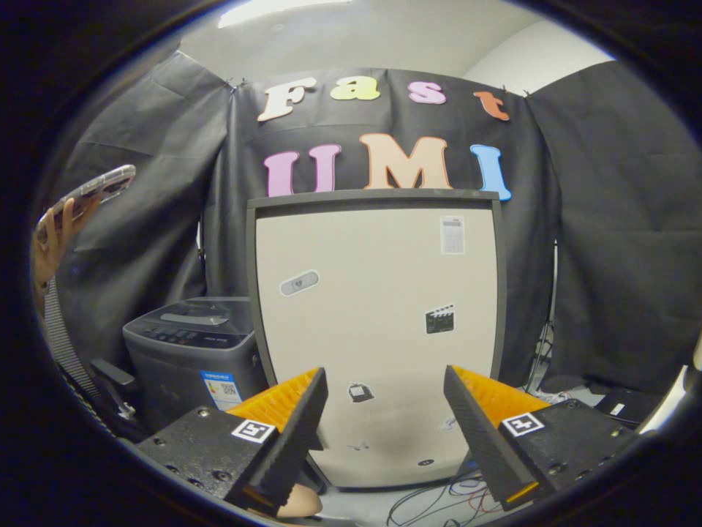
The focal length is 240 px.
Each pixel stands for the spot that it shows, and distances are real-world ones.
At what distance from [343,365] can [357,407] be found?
0.284 ft

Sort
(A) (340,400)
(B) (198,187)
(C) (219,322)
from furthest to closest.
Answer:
(B) (198,187) → (C) (219,322) → (A) (340,400)

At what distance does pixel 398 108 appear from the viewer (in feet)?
2.73

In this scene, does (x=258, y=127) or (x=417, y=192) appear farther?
(x=258, y=127)

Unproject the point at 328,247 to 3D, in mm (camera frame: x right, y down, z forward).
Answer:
(-30, -25, 314)

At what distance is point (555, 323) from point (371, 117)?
1344 mm

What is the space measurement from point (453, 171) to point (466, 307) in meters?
0.75

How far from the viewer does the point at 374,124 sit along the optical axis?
32.76 inches

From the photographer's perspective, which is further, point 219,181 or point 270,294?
point 219,181

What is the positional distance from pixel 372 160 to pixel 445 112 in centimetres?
48.7

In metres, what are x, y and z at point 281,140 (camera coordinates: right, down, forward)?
(-0.306, -0.578, 0.844)

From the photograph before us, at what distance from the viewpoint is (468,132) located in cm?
81.6

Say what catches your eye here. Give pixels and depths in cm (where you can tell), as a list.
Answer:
- phone (93, 190)
- flat black box (619, 406)
- dark grey top-loading washing machine (195, 351): 32.6 cm
- tall beige cabinet (378, 307): 30.7 cm

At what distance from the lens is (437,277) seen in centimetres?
30.6

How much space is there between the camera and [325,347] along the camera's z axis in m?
0.31

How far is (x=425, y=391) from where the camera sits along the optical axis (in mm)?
295

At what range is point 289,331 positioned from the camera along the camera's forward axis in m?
0.31

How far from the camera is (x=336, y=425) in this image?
0.976 feet
